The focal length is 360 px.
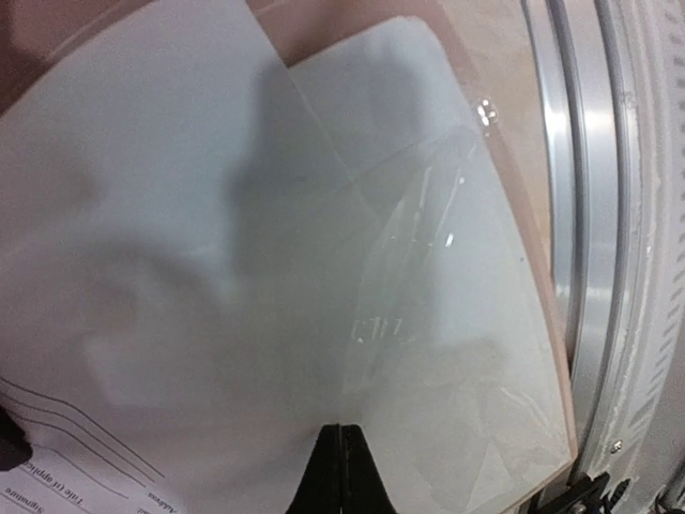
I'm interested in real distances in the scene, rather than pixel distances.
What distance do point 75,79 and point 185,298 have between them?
5.7cm

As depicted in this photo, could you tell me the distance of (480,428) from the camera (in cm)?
11.8

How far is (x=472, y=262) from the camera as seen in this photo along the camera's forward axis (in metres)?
0.097

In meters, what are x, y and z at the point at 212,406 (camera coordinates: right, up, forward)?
(-0.034, -0.041, 0.087)

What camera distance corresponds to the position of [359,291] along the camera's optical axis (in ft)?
0.297

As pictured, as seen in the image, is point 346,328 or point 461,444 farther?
point 461,444

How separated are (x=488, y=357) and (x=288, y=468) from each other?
0.073 metres

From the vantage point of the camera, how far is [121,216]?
0.071m

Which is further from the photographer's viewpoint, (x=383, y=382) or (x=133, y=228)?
(x=383, y=382)

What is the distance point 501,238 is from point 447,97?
0.139 feet

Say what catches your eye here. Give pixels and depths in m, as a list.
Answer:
- glossy plastic-sleeved sheet [450, 354]: 0.104 m

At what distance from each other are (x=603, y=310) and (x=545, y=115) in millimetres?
84

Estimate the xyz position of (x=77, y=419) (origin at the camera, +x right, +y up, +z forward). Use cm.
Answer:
(-7.5, -4.8, 7.8)

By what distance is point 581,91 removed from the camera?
9.4cm

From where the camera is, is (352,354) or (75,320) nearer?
(75,320)

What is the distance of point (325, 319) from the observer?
0.090 m

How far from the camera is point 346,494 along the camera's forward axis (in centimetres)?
6.2

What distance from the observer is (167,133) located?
0.227ft
